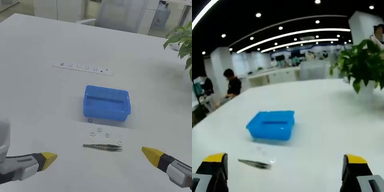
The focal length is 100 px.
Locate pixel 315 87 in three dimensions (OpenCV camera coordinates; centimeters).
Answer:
(22.3, -7.0, 80.4)

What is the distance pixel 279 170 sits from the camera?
0.689ft

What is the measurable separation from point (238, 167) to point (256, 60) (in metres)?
5.759

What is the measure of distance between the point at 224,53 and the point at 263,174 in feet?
13.687

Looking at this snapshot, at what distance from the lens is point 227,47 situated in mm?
3145

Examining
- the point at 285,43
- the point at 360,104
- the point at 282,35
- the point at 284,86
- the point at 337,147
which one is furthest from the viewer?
the point at 285,43

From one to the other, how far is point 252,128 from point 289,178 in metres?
0.217

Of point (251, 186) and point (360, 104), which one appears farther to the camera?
point (360, 104)

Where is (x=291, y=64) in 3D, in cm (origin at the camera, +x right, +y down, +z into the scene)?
(16.3, -159.6, 499.8)

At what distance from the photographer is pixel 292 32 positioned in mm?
3791

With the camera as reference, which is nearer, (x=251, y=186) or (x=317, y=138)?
(x=251, y=186)

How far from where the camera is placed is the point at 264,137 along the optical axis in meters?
0.341

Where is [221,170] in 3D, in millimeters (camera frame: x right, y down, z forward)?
(-58, 63, 55)

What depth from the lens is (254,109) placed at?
23.77 inches

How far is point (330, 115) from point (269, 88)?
2.469ft

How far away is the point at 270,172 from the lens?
0.207 metres

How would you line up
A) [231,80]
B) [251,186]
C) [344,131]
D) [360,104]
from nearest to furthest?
[251,186] → [344,131] → [360,104] → [231,80]

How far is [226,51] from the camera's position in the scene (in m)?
3.144

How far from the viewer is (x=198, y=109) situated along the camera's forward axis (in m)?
1.610

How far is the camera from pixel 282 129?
30.7cm

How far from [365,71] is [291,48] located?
5.323 metres

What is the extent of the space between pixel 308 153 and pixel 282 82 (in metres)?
2.580

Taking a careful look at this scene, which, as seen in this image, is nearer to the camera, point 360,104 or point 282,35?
point 360,104
